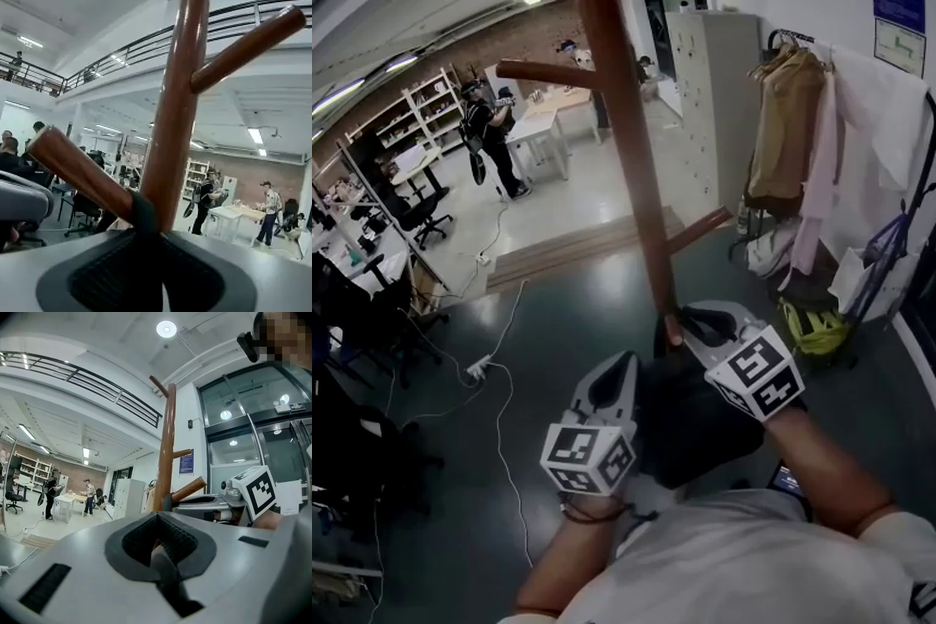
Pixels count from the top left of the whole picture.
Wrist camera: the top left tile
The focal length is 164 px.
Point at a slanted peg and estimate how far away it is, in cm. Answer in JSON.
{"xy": [76, 167], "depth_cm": 8.6}
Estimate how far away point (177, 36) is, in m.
0.126
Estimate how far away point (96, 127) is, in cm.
472.0
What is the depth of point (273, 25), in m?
0.075
